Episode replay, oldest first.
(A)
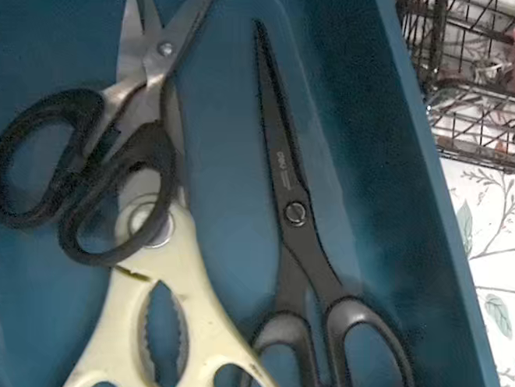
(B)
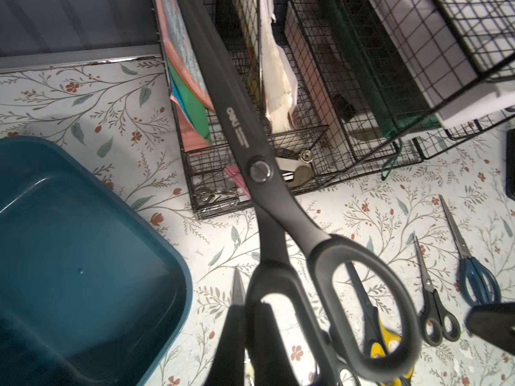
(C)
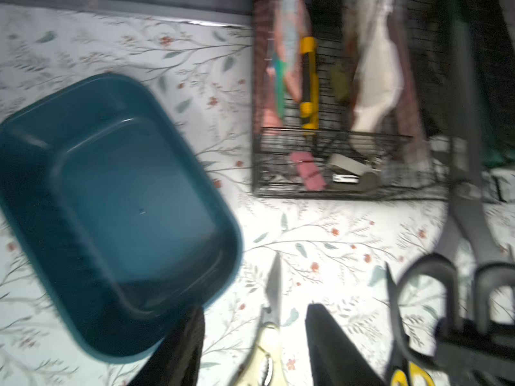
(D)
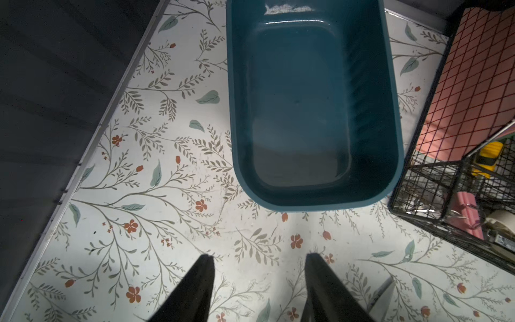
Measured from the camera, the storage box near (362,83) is 21.9 centimeters away.
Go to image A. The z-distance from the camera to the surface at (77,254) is 20.6 centimeters.
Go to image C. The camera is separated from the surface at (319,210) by 30.0 centimeters.
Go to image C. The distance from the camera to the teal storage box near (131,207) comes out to 25.9 centimeters.
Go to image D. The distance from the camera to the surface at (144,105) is 24.2 centimeters.
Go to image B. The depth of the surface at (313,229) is 8.5 centimeters.
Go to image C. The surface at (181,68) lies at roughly 30.6 centimeters from the camera.
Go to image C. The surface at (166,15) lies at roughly 31.9 centimeters from the camera.
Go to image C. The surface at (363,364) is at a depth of 6.2 centimeters.
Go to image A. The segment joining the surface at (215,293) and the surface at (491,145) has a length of 13.7 centimeters.
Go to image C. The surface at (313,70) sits 30.1 centimeters from the camera.
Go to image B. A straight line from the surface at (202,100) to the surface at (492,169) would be 53.9 centimeters long.
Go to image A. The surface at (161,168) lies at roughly 21.0 centimeters from the camera.
